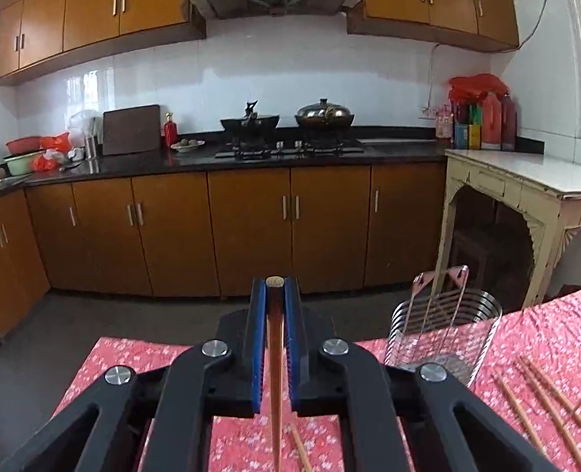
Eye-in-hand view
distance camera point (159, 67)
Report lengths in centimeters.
About 158.9 cm.
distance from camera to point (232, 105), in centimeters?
About 171.3 cm from the camera.
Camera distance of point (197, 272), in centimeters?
I'd estimate 150.8 cm.
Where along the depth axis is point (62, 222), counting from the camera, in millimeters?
It's about 1351 mm away.
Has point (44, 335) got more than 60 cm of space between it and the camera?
Yes.
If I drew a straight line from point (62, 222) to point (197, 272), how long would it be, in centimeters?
Best guess: 79.5 cm.
